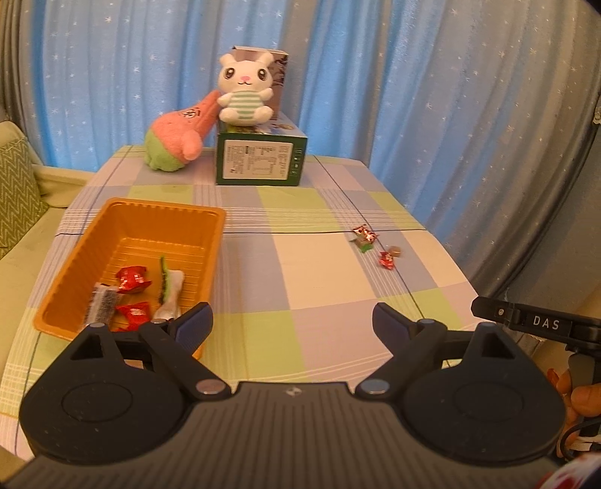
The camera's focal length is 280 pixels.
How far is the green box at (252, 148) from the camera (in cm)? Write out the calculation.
True size: about 20.2 cm
Edges: (216, 148), (306, 149)
Apparent size = sqrt((306 - 216)^2 + (149 - 148)^2) = 90 px
Depth = focal length * true size / apparent size = 280 * 20.2 / 90 = 62.8 cm
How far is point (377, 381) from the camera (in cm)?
6.1
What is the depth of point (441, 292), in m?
0.467
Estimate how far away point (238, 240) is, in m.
0.488
